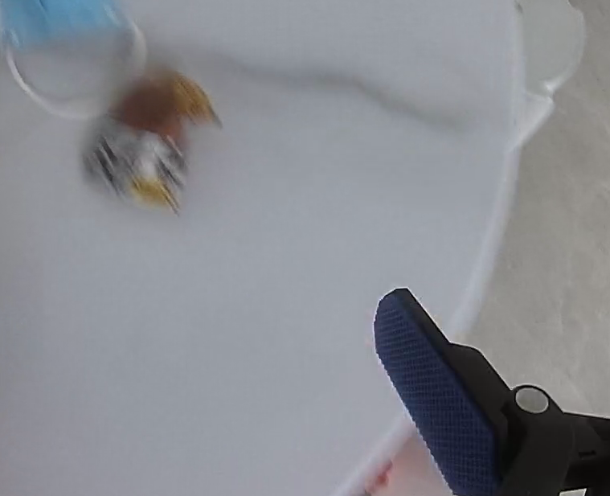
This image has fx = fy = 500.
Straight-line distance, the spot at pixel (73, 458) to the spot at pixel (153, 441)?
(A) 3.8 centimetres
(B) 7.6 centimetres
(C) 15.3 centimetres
(A) 3.8 centimetres
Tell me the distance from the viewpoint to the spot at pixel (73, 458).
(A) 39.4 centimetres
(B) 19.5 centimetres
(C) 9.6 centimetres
(B) 19.5 centimetres
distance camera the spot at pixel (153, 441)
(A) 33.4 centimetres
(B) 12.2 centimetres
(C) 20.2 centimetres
(C) 20.2 centimetres
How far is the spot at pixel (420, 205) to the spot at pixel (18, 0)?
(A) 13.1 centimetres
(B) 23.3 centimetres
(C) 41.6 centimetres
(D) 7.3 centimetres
(B) 23.3 centimetres
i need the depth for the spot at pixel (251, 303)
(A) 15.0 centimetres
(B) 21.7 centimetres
(B) 21.7 centimetres
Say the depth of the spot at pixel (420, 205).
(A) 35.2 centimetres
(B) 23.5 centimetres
(B) 23.5 centimetres
